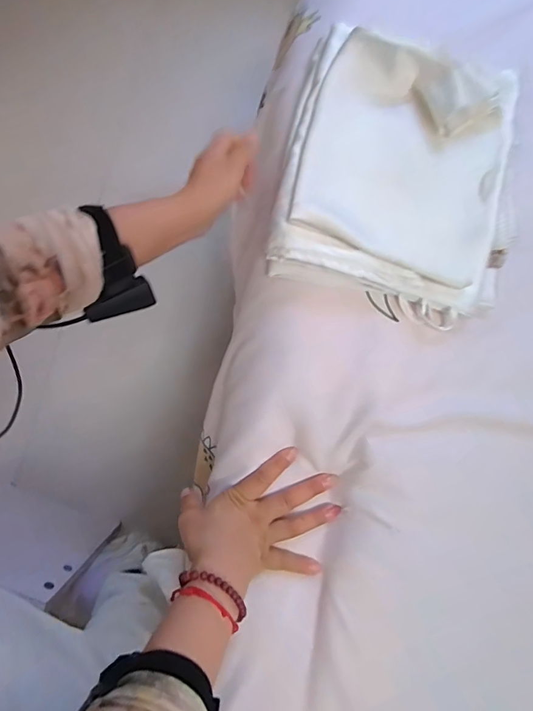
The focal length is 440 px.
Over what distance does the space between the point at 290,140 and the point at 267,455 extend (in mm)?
335

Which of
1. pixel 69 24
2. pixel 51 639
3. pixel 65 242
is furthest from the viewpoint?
pixel 69 24

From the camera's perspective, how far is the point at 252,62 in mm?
1253

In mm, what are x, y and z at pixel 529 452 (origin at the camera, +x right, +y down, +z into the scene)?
(257, 93, 464)

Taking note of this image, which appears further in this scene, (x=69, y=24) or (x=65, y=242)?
(x=69, y=24)

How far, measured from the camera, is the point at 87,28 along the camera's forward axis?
1.18 metres

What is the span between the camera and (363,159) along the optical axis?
428 mm

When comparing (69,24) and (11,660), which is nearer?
(11,660)

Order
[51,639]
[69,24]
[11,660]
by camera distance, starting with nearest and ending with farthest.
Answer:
1. [11,660]
2. [51,639]
3. [69,24]

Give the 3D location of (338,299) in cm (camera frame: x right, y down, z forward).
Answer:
(7.2, -5.8, 45.0)

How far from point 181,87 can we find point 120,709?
1.48 m

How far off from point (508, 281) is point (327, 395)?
231 mm

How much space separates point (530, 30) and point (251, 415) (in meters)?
0.57

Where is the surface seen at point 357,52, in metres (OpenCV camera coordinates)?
(0.093, -0.314, 0.440)

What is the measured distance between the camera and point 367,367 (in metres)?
0.44

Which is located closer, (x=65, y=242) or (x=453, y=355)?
(x=65, y=242)

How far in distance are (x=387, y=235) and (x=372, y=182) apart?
0.06m

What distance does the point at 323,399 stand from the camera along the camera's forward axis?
17.14 inches

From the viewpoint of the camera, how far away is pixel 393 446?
0.45 meters

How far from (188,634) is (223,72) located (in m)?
1.42

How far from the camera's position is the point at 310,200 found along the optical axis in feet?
1.37

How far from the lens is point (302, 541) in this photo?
46.5 centimetres

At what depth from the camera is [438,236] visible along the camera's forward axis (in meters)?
0.43
